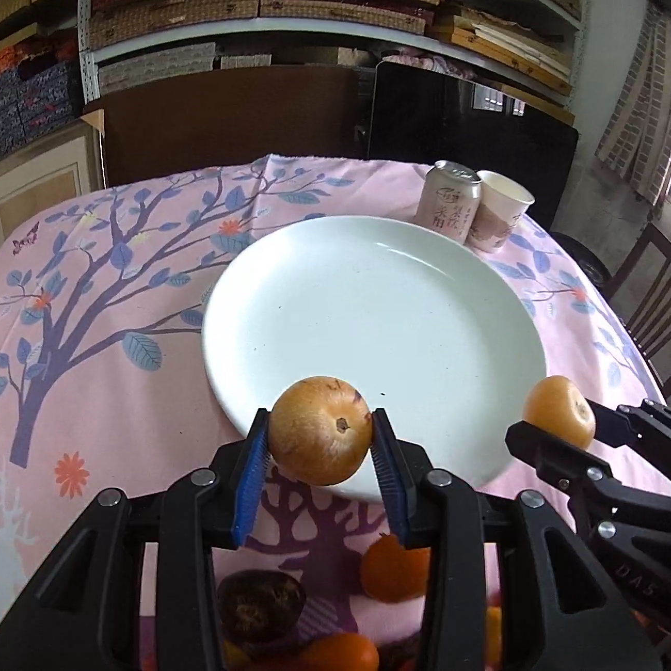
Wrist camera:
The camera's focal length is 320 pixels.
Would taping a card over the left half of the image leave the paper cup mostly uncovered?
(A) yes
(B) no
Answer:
(A) yes
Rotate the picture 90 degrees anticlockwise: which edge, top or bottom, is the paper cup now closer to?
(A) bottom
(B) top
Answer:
(B) top
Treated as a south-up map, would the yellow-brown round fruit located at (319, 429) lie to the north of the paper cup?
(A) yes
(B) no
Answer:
(A) yes
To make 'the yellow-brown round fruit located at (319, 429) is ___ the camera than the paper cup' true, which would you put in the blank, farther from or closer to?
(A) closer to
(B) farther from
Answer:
(A) closer to
